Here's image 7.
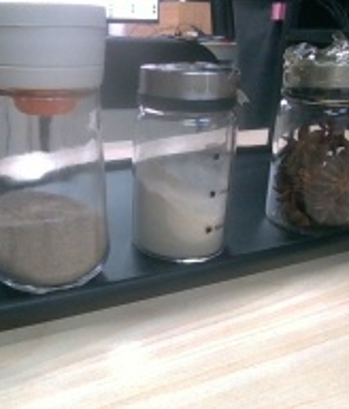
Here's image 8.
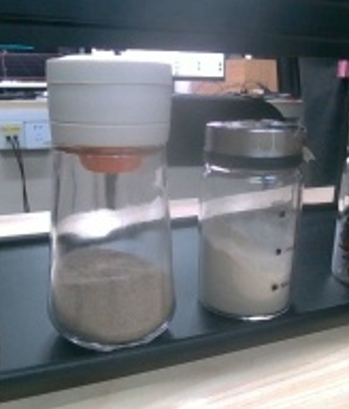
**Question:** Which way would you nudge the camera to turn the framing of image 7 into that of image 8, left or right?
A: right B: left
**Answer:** B

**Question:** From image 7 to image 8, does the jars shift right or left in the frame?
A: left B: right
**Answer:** B

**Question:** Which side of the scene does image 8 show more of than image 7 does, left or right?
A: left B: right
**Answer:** A

